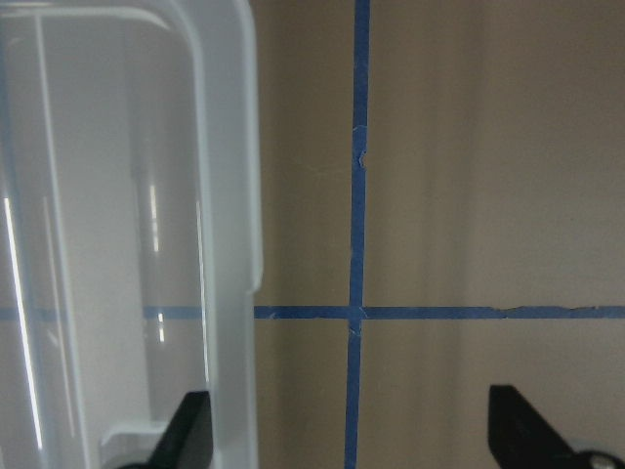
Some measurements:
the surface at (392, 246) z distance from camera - 33.2 centimetres
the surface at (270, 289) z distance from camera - 33.6 centimetres
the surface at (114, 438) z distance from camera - 35.8 centimetres
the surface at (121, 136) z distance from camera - 31.0 centimetres
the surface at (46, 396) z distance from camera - 34.8 centimetres
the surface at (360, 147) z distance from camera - 31.7 centimetres
